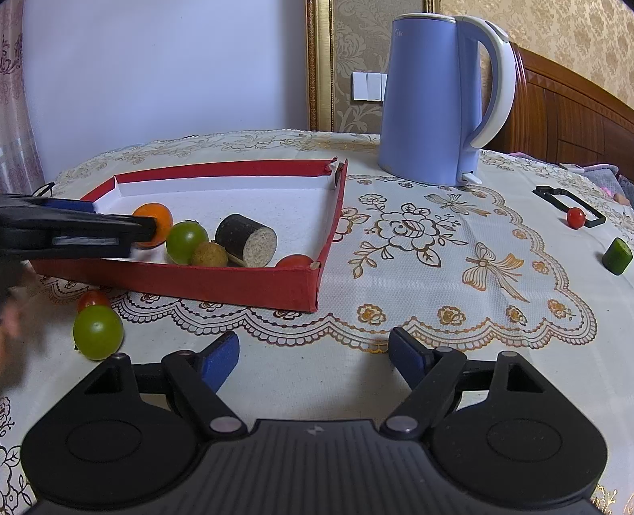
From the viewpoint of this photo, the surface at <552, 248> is 237 millimeters away.
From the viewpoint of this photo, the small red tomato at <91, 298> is 159 millimeters away.
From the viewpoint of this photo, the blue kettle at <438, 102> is 304 millimeters away.
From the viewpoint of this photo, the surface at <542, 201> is 338 millimeters away.
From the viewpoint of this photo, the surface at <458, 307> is 180 millimeters away.
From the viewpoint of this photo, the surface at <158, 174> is 338 millimeters away.
